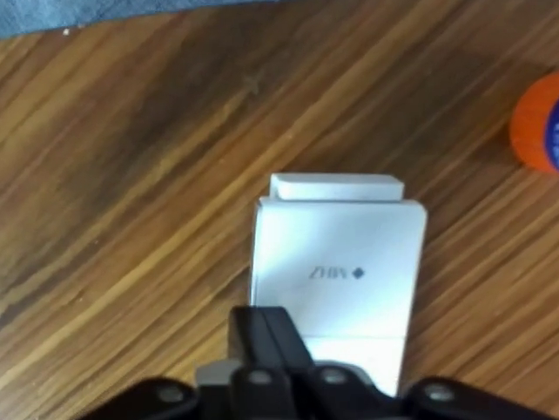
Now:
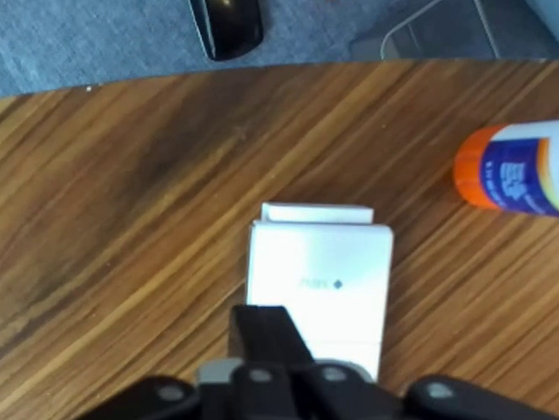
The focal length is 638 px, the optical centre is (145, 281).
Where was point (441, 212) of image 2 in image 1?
[491, 176]
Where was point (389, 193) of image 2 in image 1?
[430, 154]
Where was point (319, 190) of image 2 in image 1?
[346, 152]
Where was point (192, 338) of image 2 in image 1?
[194, 323]
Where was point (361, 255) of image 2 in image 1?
[387, 238]
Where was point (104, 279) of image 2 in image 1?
[92, 259]
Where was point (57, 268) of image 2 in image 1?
[37, 247]
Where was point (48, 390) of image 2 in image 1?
[33, 380]
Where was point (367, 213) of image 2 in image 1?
[398, 187]
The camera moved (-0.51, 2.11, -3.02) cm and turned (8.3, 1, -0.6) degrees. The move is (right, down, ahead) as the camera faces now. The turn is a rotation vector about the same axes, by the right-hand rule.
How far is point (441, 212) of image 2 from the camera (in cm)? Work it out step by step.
Match in image 1: (491, 176)
Lens distortion: small
Corrected for the turn = (491, 176) rotated by (-8.3, -1, 0.6) degrees = (473, 273)
Shift in y = 273 - 212 = 61 px
Pixels from centre = 273 - 281 = -8 px
Depth = (focal length · move down - pixels from centre · move ahead) / shift = (638 · 2.11 - (-8) · (-3.02)) / 61 = (1346.18 - 24.16) / 61 = 1322.02 / 61 = 21.7 cm
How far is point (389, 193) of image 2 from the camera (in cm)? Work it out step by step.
Match in image 1: (430, 154)
Lens distortion: small
Corrected for the turn = (430, 154) rotated by (-8.3, -1, 0.6) degrees = (413, 251)
Shift in y = 251 - 193 = 58 px
Pixels from centre = 251 - 281 = -30 px
Depth = (focal length · move down - pixels from centre · move ahead) / shift = (638 · 2.11 - (-30) · (-3.02)) / 58 = (1346.18 - 90.6) / 58 = 1255.58 / 58 = 21.6 cm
